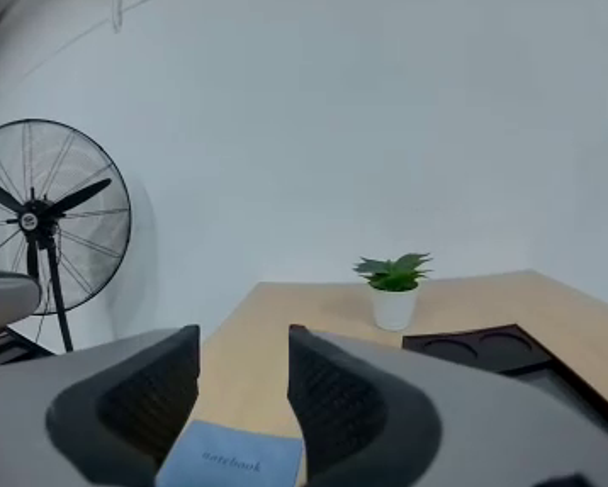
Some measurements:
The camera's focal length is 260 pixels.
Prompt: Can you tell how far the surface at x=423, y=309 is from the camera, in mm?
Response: About 655 millimetres.

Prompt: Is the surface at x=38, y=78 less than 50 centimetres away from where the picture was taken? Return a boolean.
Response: False

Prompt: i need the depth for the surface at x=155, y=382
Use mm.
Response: About 75 millimetres.

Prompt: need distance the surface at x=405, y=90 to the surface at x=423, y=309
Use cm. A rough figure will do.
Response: About 67 centimetres.

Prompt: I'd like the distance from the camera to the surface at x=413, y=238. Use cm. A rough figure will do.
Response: About 84 centimetres.

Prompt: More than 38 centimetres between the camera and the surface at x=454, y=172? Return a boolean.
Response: True

